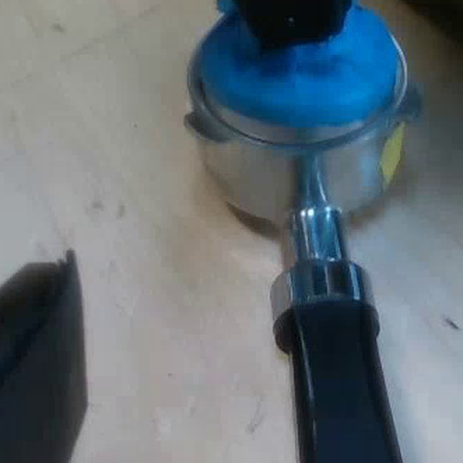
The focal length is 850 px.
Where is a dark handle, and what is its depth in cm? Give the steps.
Position in the image: (346, 424)
Endpoints: (295, 392), (382, 377)
Size in pixels = sqrt((382 - 295)^2 + (392 - 377)^2) = 88 px
Physical size ≈ 2.1 cm
Distance from the camera = focal length * physical size / size in pixels = 850 * 2.1 / 88 = 20.3 cm
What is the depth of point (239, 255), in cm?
24.1
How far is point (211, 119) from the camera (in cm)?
22.1
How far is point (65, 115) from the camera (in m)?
0.267
